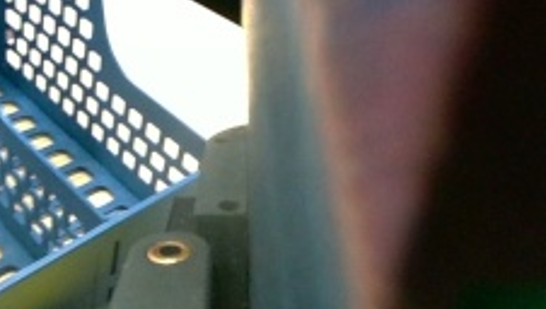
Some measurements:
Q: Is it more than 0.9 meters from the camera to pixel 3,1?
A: No.
